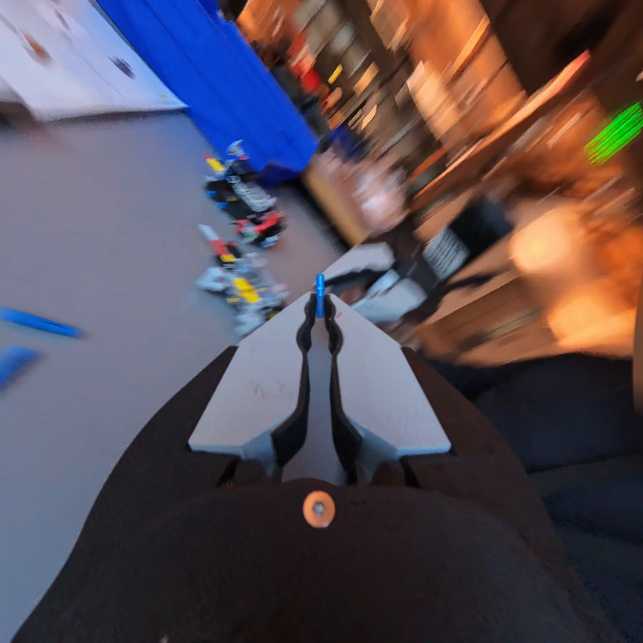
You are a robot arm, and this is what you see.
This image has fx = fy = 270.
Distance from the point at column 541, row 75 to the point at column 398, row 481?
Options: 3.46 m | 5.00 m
5.00 m

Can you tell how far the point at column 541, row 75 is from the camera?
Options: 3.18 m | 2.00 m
3.18 m

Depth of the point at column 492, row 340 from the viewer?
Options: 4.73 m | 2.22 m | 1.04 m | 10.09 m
4.73 m

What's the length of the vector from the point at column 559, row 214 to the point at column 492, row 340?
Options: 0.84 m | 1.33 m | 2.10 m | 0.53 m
2.10 m

